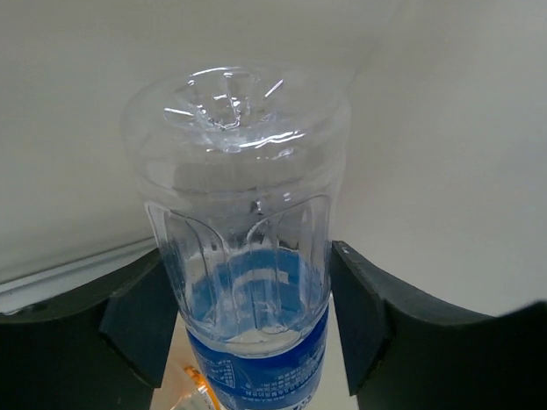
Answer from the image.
Input: What distance is the point at (377, 254) from the camera at?
Output: 616 mm
Input: The point at (539, 319) is how far from the camera?
Output: 38 mm
Input: does the point at (331, 108) sit closer to the lens than the point at (43, 190) does
Output: No
Input: Determine the distance from the point at (539, 319) to the point at (377, 254).
Output: 603 mm
Input: what is distance of the point at (370, 74) to the camera
Output: 561 mm
Input: Give me the difference in range between the point at (14, 279) and the point at (65, 155), the first being farther.
Output: 71 mm
Input: What's the length of the vector from the point at (43, 190) to the point at (370, 74)?
Output: 490 mm
